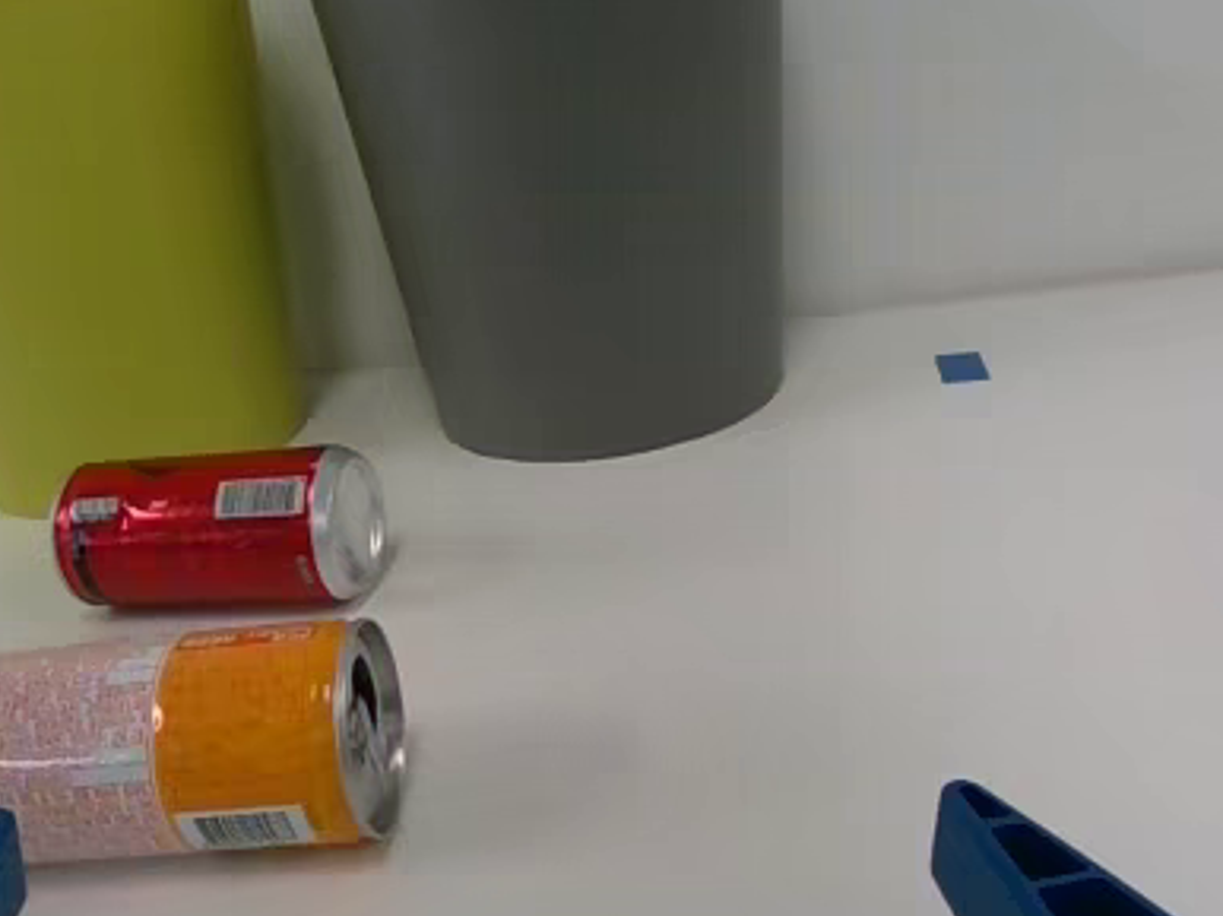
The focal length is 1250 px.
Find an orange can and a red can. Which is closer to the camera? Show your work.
Orange can: at (121, 743), depth ~ 28.2 cm
Red can: at (217, 534), depth ~ 40.6 cm
Compare the depths: 28.2 < 40.6
Answer: orange can
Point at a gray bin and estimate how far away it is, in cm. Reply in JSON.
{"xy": [568, 141], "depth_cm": 45.1}
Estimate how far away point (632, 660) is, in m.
0.357
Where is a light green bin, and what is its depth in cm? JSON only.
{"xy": [61, 217], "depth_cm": 49.2}
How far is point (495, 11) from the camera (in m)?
0.430
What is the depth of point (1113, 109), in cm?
58.1
